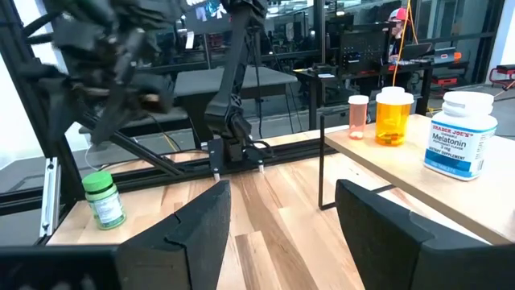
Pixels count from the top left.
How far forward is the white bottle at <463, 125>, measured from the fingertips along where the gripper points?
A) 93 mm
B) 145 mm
B
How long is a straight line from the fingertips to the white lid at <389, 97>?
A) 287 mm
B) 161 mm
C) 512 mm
A
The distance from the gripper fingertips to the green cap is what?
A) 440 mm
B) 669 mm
A
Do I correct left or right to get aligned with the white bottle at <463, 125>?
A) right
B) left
A
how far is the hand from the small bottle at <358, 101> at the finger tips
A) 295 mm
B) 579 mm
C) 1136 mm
A
